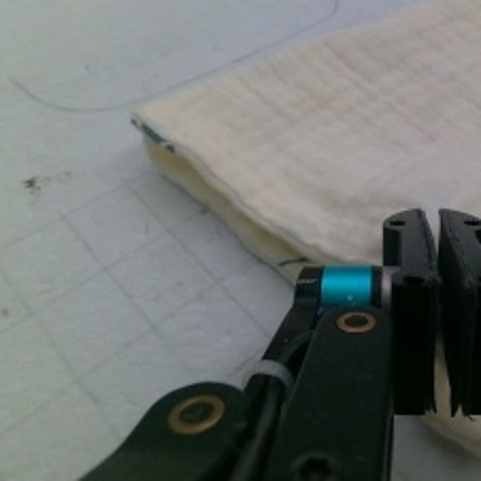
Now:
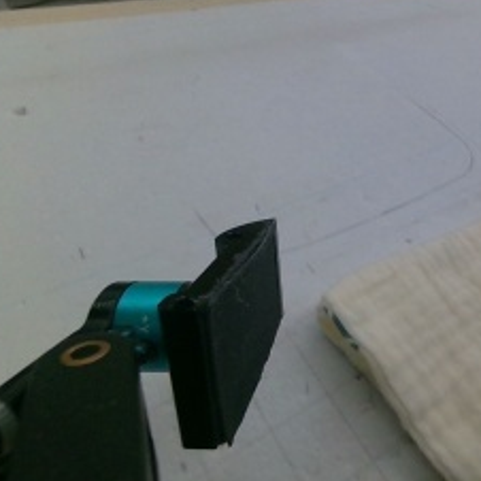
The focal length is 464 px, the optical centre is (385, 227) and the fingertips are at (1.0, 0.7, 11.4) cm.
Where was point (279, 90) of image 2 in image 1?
out of view
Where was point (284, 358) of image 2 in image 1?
[119, 203]
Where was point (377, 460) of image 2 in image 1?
[222, 281]
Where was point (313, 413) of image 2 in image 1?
[153, 249]
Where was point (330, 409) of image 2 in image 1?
[172, 243]
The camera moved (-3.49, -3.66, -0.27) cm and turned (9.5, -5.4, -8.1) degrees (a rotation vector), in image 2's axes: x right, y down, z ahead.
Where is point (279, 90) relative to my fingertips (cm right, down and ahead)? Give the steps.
Match in image 1: out of view, so can't triangulate
Estimated depth ≈ 26.6 cm
Right of the camera = (x - centre x) × depth / focal length = (279 - 385) × 26.6 / 464 = -6.1 cm
Down from the camera = (y - centre y) × depth / focal length = (90 - 227) × 26.6 / 464 = -7.9 cm
From the fingertips = (right, down, depth) - fingertips = (-6.1, -7.9, 26.6) - (1.0, 0.7, 11.4) = (-7.1, -8.6, 15.2) cm
Between the fingers? no
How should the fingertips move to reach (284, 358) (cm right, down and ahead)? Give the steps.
Match in image 1: (119, 203)
Lens distortion: small
Corrected for the turn = (119, 203) rotated by (-9.5, 5.4, 8.1) degrees = (175, 247)
Parallax in y = 247 - 358 = -111 px
Pixels from centre = 247 - 227 = 20 px
Depth = (focal length × move down - pixels from centre × move ahead) / parallax = (464 × (-3.66) - 20 × (-0.27)) / (-111) = (-1698.24 - (-5.4)) / (-111) = -1692.84 / (-111) = 15.3 cm
Right of the camera = (x - centre x) × depth / focal length = (284 - 385) × 15.3 / 464 = -3.3 cm
Down from the camera = (y - centre y) × depth / focal length = (358 - 227) × 15.3 / 464 = 4.3 cm
From the fingertips = (right, down, depth) - fingertips = (-3.3, 4.3, 15.3) - (1.0, 0.7, 11.4) = (-4.3, 3.6, 3.9) cm
Between the fingers? no
